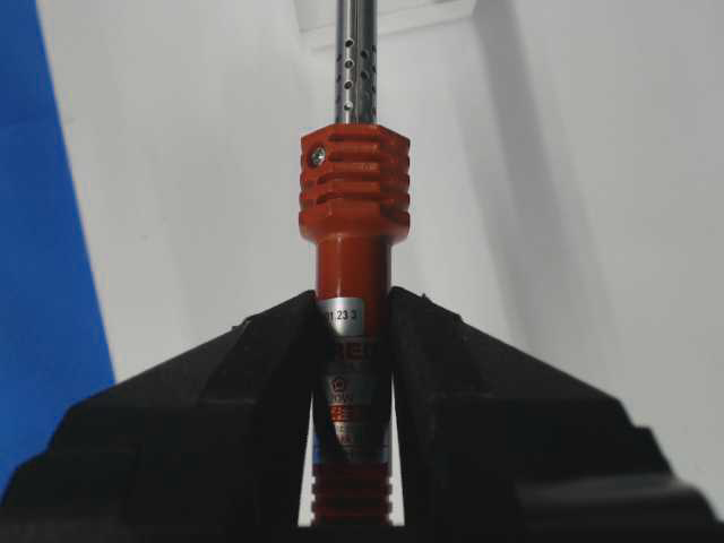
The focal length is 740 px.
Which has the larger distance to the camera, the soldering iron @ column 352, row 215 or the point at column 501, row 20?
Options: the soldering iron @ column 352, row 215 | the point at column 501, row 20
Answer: the point at column 501, row 20
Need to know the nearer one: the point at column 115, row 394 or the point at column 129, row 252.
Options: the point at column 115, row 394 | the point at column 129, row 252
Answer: the point at column 115, row 394
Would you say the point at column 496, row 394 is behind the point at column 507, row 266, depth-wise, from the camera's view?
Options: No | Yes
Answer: No
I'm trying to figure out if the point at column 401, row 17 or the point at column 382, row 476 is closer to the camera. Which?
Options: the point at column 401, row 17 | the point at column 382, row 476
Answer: the point at column 382, row 476
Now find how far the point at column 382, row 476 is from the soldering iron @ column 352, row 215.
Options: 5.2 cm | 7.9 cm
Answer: 5.2 cm
